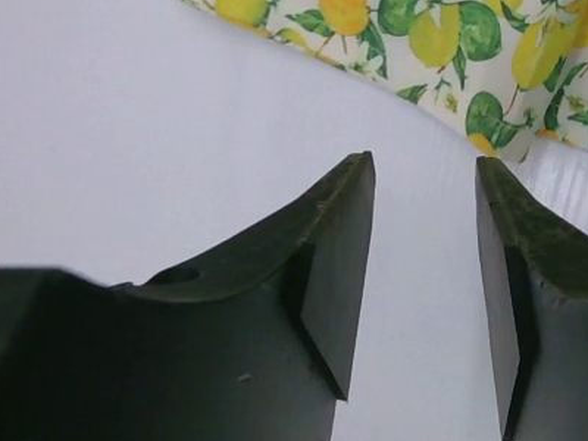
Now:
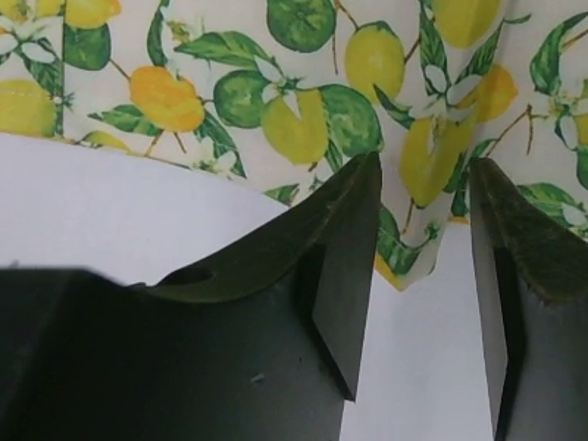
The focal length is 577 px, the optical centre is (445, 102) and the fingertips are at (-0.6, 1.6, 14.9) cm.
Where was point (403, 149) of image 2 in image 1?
[516, 48]
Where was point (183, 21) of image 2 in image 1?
out of view
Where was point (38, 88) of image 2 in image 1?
out of view
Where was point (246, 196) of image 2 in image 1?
[382, 97]
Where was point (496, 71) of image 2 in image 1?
out of view
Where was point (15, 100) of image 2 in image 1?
out of view
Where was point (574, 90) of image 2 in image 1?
out of view
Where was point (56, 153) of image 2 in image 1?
[257, 45]
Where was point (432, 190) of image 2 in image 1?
[536, 78]
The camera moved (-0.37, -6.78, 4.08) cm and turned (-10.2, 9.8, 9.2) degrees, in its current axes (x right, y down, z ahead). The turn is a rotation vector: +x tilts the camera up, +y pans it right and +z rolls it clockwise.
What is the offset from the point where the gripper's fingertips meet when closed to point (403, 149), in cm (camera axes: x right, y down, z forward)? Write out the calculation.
Same point in image 1: (516, 48)
Lens distortion: small
Without the rotation = (516, 48) rotated by (10.2, -9.8, -9.2) degrees = (400, -61)
Disparity in y = -61 - 149 = -210 px
Pixels from centre = -61 - 102 = -163 px
Depth = (focal length · move down - pixels from centre · move ahead) / disparity = (577 · (-6.78) - (-163) · 4.08) / (-210) = (-3912.06 - (-665.04)) / (-210) = -3247.02 / (-210) = 15.5 cm
Right of the camera = (x - centre x) · depth / focal length = (403 - 445) · 15.5 / 577 = -1.1 cm
Down from the camera = (y - centre y) · depth / focal length = (149 - 102) · 15.5 / 577 = 1.3 cm
From the fingertips = (right, down, depth) - fingertips = (-1.1, 1.3, 15.5) - (-0.6, 1.6, 14.9) = (-0.5, -0.3, 0.6) cm
Between the fingers? maybe
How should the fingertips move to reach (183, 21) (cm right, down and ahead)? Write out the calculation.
Same point in image 1: out of view, so can't triangulate
Depth by eye ≈ 16.4 cm
Right of the camera = (x - centre x) · depth / focal length = (183 - 445) · 16.4 / 577 = -7.4 cm
Down from the camera = (y - centre y) · depth / focal length = (21 - 102) · 16.4 / 577 = -2.3 cm
From the fingertips = (right, down, depth) - fingertips = (-7.4, -2.3, 16.4) - (-0.6, 1.6, 14.9) = (-6.8, -3.9, 1.5) cm
Between the fingers? no
